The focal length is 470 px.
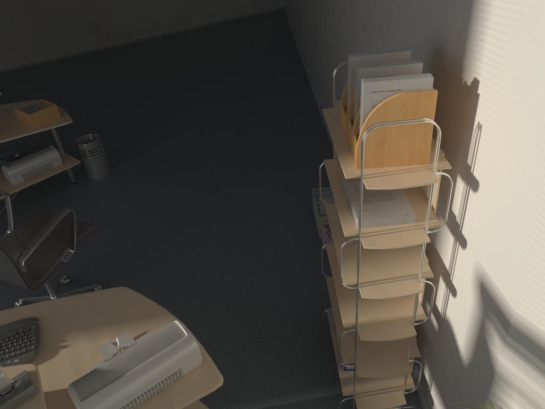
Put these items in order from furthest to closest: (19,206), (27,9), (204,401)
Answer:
(27,9) > (19,206) > (204,401)

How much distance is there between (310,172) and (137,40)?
5356 mm

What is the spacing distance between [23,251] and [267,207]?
5.88 feet

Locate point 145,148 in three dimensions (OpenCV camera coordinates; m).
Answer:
(-1.31, -0.57, 4.84)

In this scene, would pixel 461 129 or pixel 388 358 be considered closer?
pixel 461 129

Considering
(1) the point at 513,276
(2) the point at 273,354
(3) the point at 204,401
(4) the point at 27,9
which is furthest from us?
(4) the point at 27,9

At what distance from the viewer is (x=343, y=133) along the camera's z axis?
1.81 m

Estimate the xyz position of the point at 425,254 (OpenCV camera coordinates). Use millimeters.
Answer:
(632, 206, 1951)

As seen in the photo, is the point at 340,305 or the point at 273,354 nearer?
the point at 340,305

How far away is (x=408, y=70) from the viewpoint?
1542mm

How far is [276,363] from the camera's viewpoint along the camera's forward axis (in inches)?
103

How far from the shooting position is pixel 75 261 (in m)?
3.47

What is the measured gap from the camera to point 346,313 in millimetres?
2047

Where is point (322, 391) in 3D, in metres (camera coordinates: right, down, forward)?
(0.26, 0.97, 2.45)

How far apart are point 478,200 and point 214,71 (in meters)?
5.57

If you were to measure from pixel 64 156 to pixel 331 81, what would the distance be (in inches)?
98.6

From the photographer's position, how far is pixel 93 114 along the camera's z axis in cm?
567

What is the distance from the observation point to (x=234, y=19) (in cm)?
881

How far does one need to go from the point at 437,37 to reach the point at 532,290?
976 mm

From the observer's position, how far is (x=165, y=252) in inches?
137

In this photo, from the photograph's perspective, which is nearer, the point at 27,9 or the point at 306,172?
the point at 306,172

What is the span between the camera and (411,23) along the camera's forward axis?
6.65 ft

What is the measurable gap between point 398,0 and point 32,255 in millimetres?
2396
